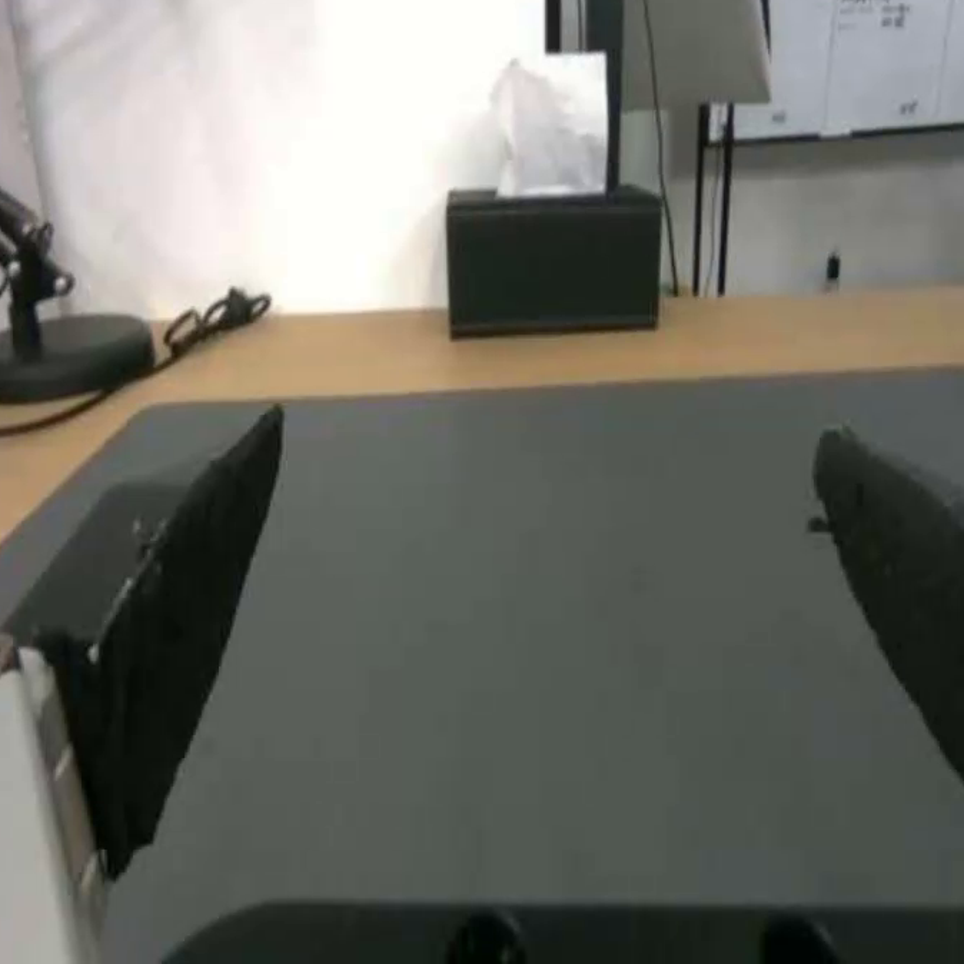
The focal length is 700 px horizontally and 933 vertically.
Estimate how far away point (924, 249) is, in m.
3.007
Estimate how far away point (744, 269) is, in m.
2.995
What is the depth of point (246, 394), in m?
0.580
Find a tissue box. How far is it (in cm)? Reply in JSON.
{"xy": [567, 261], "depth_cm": 66.4}
